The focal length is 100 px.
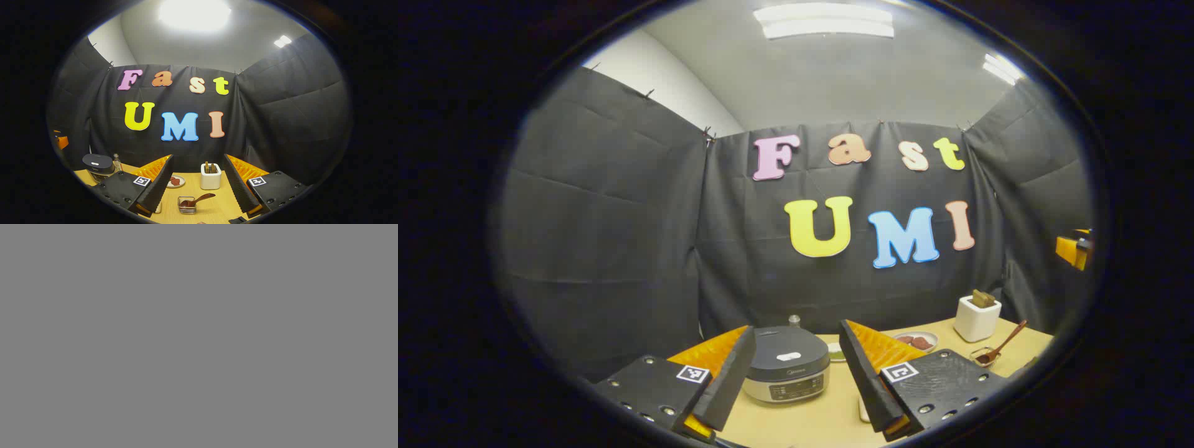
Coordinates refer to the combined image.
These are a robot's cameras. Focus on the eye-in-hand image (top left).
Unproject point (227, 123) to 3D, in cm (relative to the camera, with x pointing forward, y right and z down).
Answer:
(110.8, 31.4, 12.2)

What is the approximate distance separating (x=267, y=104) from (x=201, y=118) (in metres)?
0.70

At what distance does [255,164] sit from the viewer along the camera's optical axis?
2.439 ft

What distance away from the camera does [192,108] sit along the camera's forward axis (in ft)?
3.48

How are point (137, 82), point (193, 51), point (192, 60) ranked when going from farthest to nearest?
point (192, 60) → point (193, 51) → point (137, 82)

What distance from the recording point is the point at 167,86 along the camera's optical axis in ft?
3.45

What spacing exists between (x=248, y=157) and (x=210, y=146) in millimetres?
451

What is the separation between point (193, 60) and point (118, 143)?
2.94 metres

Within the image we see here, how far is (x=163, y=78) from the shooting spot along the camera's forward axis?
1.06 meters

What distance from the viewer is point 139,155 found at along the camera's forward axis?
0.77 m

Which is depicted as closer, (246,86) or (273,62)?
(273,62)

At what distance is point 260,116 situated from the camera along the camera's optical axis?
85.9 cm

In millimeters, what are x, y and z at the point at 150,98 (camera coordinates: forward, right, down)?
(959, -527, -180)

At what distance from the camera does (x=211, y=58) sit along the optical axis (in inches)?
96.12

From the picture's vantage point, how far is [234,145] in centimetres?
100.9

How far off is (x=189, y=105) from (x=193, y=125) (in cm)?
24.1

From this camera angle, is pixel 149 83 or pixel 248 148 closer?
pixel 248 148
